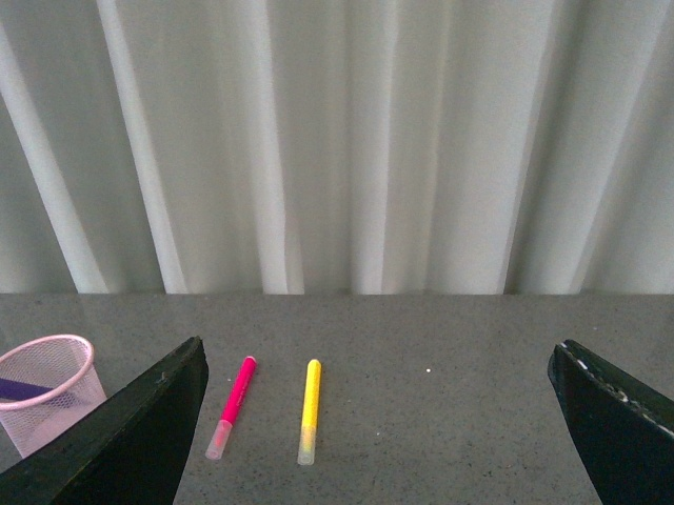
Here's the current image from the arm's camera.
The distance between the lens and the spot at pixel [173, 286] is 65.5cm.
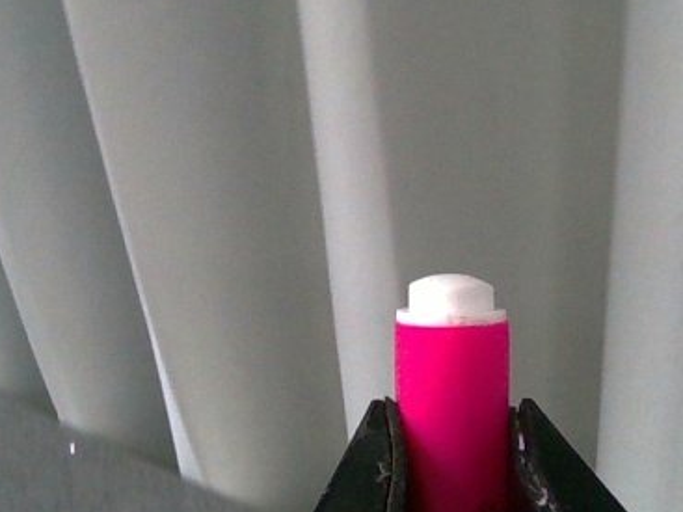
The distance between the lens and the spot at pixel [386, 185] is 31.0cm.
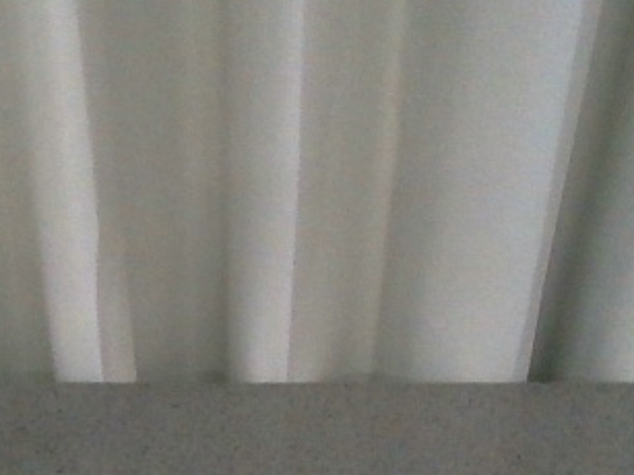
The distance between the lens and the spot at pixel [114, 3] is 54.0cm.
